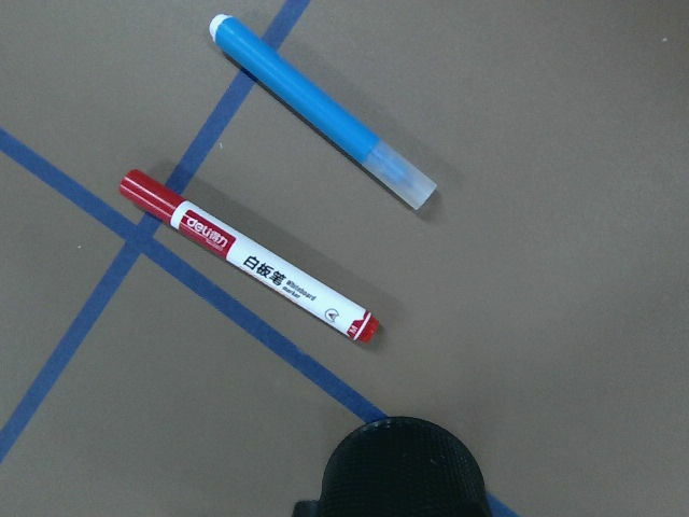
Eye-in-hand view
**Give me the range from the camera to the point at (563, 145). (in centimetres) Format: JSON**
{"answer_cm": 23.6}

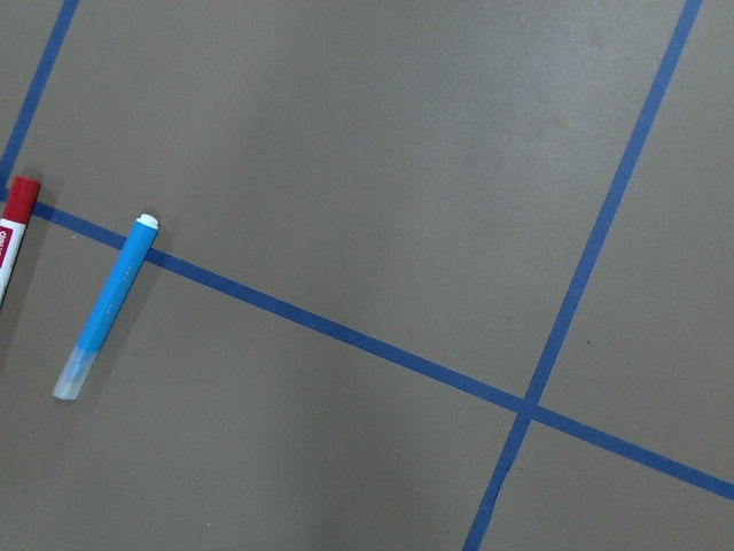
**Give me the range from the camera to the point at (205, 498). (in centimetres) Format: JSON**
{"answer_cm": 35.7}

